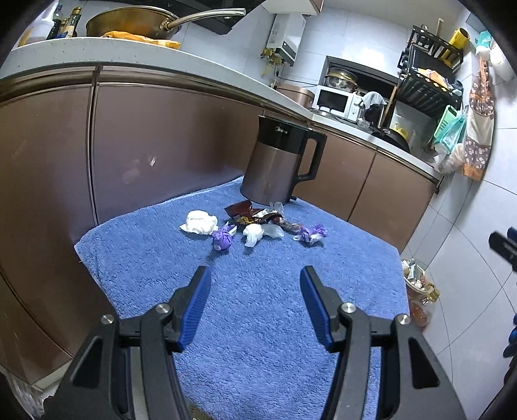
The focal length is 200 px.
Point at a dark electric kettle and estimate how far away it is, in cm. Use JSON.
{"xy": [281, 165], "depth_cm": 51.4}
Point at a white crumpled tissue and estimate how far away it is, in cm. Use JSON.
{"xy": [199, 221], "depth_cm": 36.2}
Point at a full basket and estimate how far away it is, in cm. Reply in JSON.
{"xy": [417, 281], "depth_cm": 72.4}
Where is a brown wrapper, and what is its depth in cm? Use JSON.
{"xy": [246, 213], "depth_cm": 39.7}
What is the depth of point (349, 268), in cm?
38.6
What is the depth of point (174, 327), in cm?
6.7
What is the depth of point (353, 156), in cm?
104.7
